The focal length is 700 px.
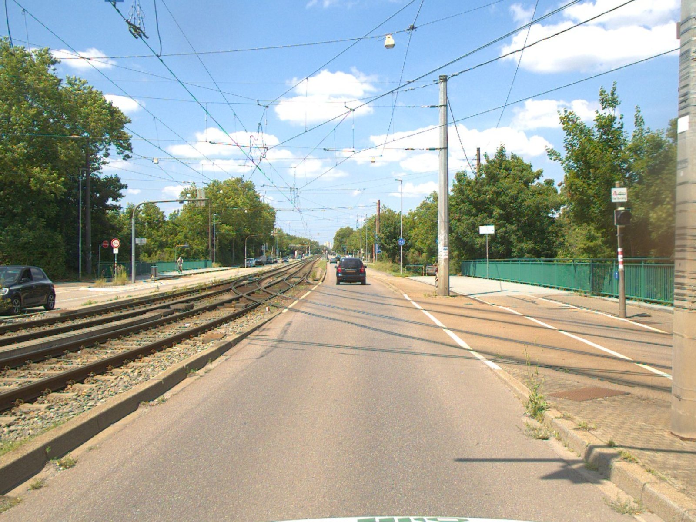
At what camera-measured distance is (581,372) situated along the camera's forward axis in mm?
9875

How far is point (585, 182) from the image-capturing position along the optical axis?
2437cm

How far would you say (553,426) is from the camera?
20.4 ft

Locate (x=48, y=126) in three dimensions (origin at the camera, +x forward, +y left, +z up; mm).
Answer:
(54847, 22925, 9847)

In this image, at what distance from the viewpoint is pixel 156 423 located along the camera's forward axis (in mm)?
6538

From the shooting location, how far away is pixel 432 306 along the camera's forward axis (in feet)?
71.4

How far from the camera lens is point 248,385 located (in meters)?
8.49

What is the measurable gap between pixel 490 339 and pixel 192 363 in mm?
6126

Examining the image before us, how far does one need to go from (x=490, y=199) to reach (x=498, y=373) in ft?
151

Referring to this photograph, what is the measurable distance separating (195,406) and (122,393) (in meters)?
0.72

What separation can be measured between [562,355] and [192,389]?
6119 millimetres

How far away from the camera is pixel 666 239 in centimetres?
2145

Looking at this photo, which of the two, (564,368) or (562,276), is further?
(562,276)

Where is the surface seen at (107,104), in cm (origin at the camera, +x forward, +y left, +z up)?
(6071, 2050, 1276)

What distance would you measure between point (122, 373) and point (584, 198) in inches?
774

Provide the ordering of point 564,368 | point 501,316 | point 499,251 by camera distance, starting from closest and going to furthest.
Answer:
point 564,368, point 501,316, point 499,251

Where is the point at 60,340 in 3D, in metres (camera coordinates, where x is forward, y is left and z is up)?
(13.66, 5.48, -1.44)

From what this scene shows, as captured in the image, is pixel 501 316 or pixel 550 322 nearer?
pixel 550 322

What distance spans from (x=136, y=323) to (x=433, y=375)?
1078cm

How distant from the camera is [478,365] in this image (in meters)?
10.2

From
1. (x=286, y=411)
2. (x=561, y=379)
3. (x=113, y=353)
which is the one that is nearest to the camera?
(x=286, y=411)

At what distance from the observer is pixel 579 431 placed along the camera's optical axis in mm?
5773

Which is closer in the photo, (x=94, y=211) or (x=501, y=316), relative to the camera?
(x=501, y=316)
